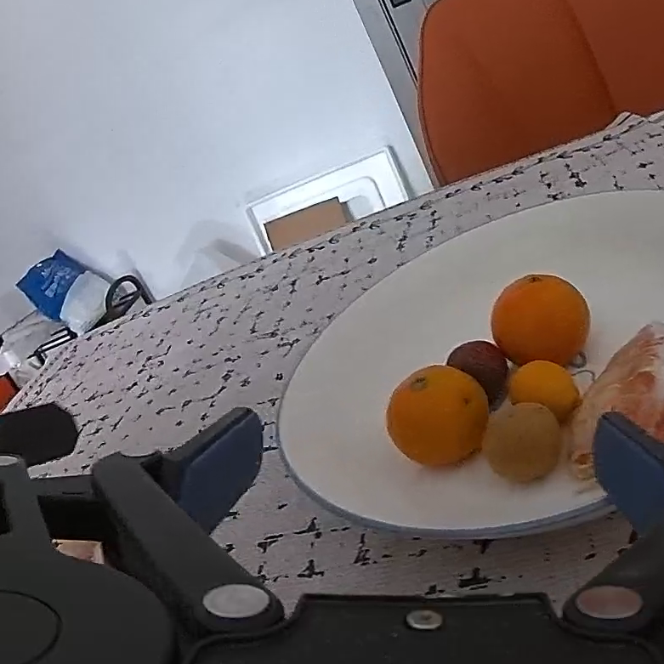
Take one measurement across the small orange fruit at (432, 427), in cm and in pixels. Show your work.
True size ≈ 3.7 cm
Edge pixels: (421, 463), (453, 368)
Apparent size = √((453 - 421)² + (463 - 368)²) = 100 px
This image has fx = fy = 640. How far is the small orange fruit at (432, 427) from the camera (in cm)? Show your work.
Depth = focal length · true size / apparent size = 640 · 3.7 / 100 = 23.7 cm
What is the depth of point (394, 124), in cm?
173.4
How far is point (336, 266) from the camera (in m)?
0.47
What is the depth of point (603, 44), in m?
0.75
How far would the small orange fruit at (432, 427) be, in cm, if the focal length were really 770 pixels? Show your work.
Depth = focal length · true size / apparent size = 770 · 3.7 / 100 = 28.5 cm
